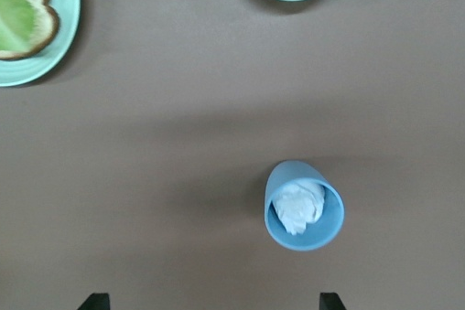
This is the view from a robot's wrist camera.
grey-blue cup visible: Yes.
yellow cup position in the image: Not in the image.
